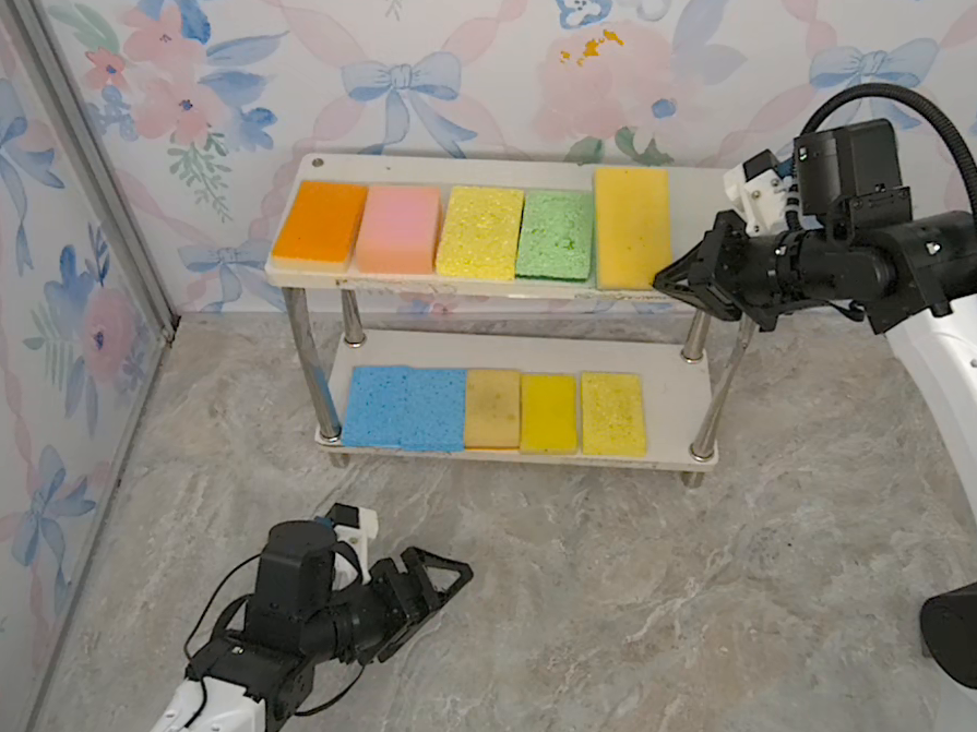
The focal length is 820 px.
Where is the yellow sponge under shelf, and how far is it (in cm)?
(615, 405), 103.5 cm
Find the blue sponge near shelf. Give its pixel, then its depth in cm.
(391, 407), 102.8 cm
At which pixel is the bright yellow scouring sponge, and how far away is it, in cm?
(550, 407), 102.6 cm
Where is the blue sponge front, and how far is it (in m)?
(437, 393), 1.043 m
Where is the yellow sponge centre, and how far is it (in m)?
(491, 395), 1.029 m
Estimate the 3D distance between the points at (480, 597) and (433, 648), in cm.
8.1
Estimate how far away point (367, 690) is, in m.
0.882
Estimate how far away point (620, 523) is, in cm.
101.5
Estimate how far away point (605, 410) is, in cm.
102.4
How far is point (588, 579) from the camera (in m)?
0.966
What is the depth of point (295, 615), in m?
0.650
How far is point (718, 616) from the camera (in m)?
0.937
